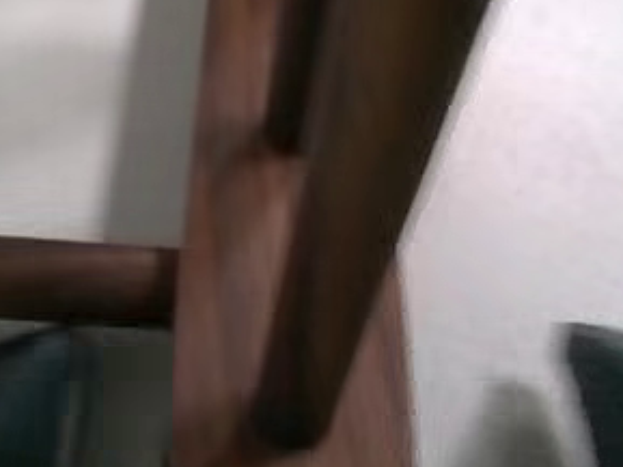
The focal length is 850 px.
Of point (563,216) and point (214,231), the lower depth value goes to point (214,231).
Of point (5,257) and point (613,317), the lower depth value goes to point (5,257).
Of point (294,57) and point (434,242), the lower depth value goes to point (294,57).
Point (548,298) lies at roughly 119 mm from the camera.
